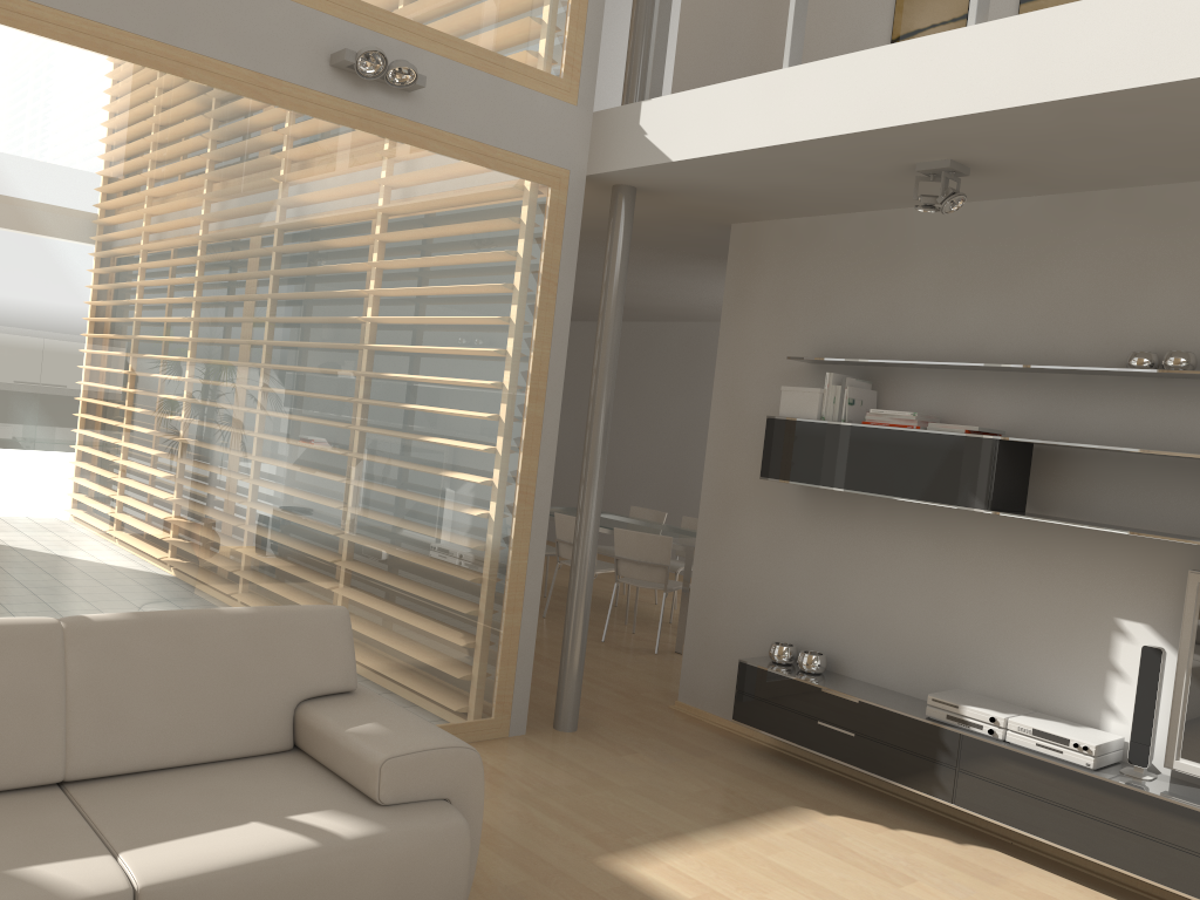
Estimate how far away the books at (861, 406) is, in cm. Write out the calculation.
Edge pixels: (860, 388), (860, 423)
True span ≈ 16.6 cm
Span in the image = 423 − 388 = 35 px
Focal length ≈ 1040 px
Distance from the camera = focal length × true span / span in the image = 1040 × 16.6 / 35 = 493.3 cm
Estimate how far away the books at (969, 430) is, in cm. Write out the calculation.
Edge pixels: (927, 427), (1002, 433)
True span ≈ 32.3 cm
Span in the image = √((1002 − 927)² + (433 − 427)²) = 75 px
Distance from the camera = focal length × true span / span in the image = 1040 × 32.3 / 75 = 447.9 cm
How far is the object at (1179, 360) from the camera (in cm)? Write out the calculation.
Edge pixels: (1163, 360), (1196, 360)
True span ≈ 12.4 cm
Span in the image = 1196 − 1163 = 33 px
Distance from the camera = focal length × true span / span in the image = 1040 × 12.4 / 33 = 390.8 cm
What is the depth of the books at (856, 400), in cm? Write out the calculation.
Edge pixels: (858, 379), (858, 423)
True span ≈ 20.6 cm
Span in the image = 423 − 379 = 44 px
Distance from the camera = focal length × true span / span in the image = 1040 × 20.6 / 44 = 486.9 cm
